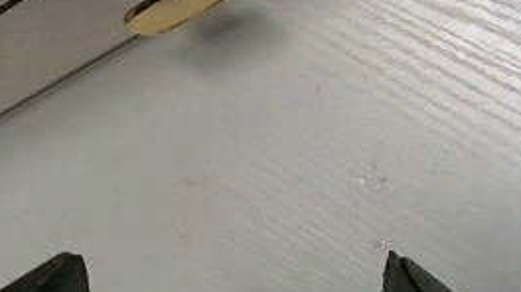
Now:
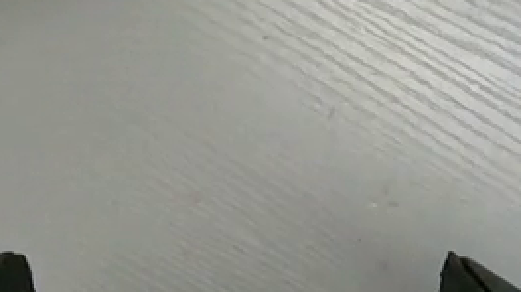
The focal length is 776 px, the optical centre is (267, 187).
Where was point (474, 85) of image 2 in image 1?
[460, 52]
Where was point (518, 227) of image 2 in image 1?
[511, 199]
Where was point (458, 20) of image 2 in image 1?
out of view
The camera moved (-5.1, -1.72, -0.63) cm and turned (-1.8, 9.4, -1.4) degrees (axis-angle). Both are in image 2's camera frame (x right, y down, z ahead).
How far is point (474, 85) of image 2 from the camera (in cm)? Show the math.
Same point in image 1: (460, 52)
Lens distortion: small
Without the rotation = (460, 52) rotated by (1.8, -9.4, 1.4) degrees = (333, 34)
Parallax in x = 333 - 474 = -141 px
Pixels from centre = 333 - 267 = 66 px
Depth = (focal length · move right - pixels from centre · move ahead) / parallax = (776 · (-5.1) - 66 · (-0.63)) / (-141) = (-3957.6 - (-41.58)) / (-141) = -3916.02 / (-141) = 27.8 cm
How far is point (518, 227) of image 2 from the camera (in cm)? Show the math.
Same point in image 1: (511, 199)
Lens distortion: small
Without the rotation = (511, 199) rotated by (1.8, -9.4, 1.4) degrees = (377, 179)
Parallax in x = 377 - 518 = -141 px
Pixels from centre = 377 - 267 = 110 px
Depth = (focal length · move right - pixels from centre · move ahead) / parallax = (776 · (-5.1) - 110 · (-0.63)) / (-141) = (-3957.6 - (-69.3)) / (-141) = -3888.3 / (-141) = 27.6 cm
